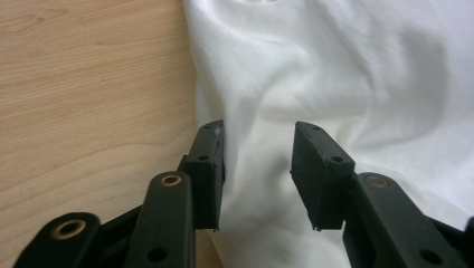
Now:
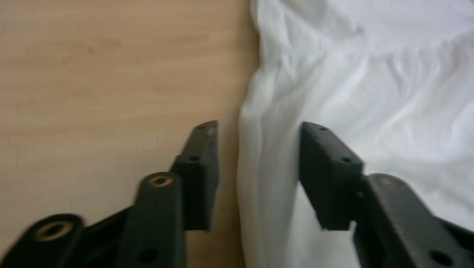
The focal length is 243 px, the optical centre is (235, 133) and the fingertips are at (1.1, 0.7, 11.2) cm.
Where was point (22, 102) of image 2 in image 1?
out of view
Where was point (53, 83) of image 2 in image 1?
[10, 49]
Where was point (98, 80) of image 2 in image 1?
[50, 43]
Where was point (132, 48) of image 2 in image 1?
[78, 14]
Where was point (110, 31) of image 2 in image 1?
[57, 4]
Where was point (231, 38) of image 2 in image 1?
out of view
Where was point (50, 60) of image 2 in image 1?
[6, 33]
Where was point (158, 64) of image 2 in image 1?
[101, 23]
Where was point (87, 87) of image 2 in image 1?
[40, 49]
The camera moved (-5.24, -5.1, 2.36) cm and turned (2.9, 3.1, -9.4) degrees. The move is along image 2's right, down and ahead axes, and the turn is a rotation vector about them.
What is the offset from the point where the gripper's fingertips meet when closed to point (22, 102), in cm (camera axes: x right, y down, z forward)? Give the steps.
Same point in image 1: out of view, so can't triangulate
Depth by eye ≈ 14.8 cm
Right of the camera = (x − centre x) × depth / focal length = (22 − 235) × 14.8 / 243 = -13.0 cm
Down from the camera = (y − centre y) × depth / focal length = (102 − 133) × 14.8 / 243 = -1.9 cm
Offset = (right, down, depth) − fingertips = (-13.0, -1.9, 14.8) − (1.1, 0.7, 11.2) = (-14.1, -2.6, 3.6) cm
Between the fingers? no
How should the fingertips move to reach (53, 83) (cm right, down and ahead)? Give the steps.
Same point in image 1: (10, 49)
Lens distortion: small
Without the rotation = (10, 49) rotated by (-2.9, -3.1, 9.4) degrees = (6, 21)
Parallax in y = 21 − 83 = -62 px
Pixels from centre = 21 − 133 = -112 px
Depth = (focal length × move down − pixels from centre × move ahead) / parallax = (243 × (-5.1) − (-112) × 2.36) / (-62) = (-1239.3 − (-264.32)) / (-62) = -974.98 / (-62) = 15.7 cm
Right of the camera ≈ -12.0 cm
Down from the camera ≈ -3.3 cm
Offset = (right, down, depth) − fingertips = (-12.0, -3.3, 15.7) − (1.1, 0.7, 11.2) = (-13.1, -4.0, 4.5) cm
Between the fingers? no
